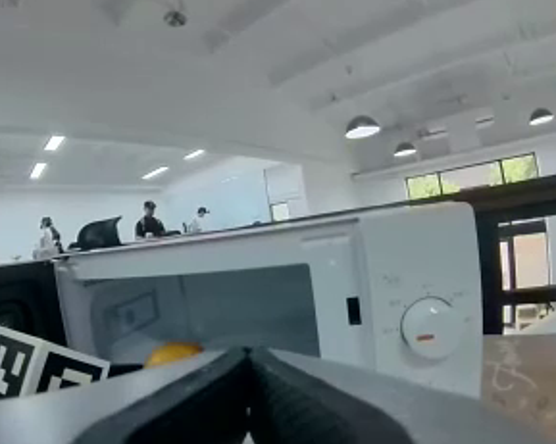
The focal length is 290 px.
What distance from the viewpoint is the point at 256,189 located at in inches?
229.07

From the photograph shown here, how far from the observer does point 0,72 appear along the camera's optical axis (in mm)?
1786

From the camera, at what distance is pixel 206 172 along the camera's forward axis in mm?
5972

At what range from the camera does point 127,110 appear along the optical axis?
2901 mm

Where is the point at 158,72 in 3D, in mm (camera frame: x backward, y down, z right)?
(-3197, -1908, -1487)

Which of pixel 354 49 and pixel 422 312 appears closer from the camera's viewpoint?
pixel 422 312

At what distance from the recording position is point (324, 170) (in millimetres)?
6246

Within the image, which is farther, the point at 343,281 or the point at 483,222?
the point at 483,222

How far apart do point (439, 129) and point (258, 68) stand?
3881mm

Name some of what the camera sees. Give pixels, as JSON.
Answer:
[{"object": "microwave", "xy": [303, 291]}]

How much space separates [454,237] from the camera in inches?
7.38

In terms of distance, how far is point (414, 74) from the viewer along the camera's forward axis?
450.6cm

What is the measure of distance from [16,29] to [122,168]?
3813 mm

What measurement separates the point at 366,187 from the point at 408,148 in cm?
128.4

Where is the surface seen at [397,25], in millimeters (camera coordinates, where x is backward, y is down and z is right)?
(-3471, -2719, 1737)

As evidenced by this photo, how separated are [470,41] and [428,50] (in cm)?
73.0

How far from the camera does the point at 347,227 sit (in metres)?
0.230

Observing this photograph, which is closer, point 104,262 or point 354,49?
point 104,262
